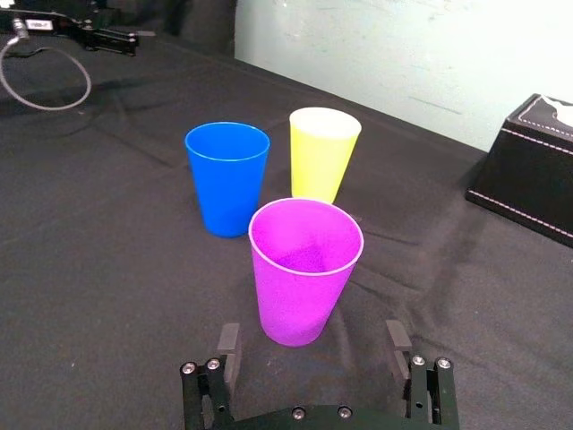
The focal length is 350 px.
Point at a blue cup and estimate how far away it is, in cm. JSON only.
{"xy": [227, 176], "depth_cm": 25.4}
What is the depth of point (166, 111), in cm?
48.8
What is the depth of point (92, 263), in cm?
26.7
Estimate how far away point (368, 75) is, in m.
0.832
